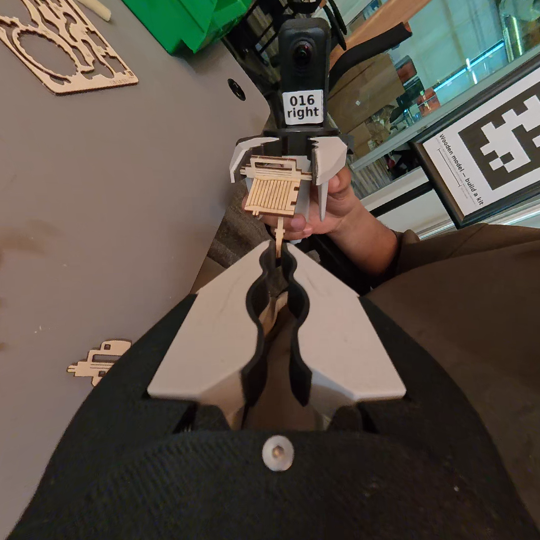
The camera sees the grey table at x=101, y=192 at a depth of 0.199 m.
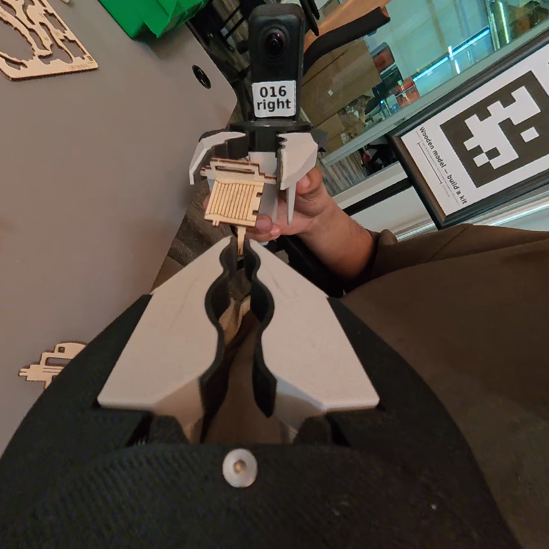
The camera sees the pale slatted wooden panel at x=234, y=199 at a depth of 0.153 m.
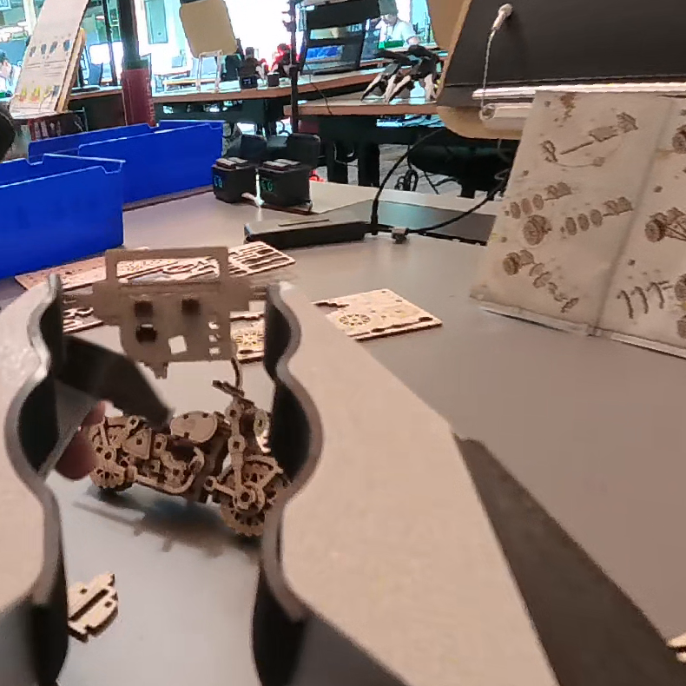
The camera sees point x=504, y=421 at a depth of 0.435 m.
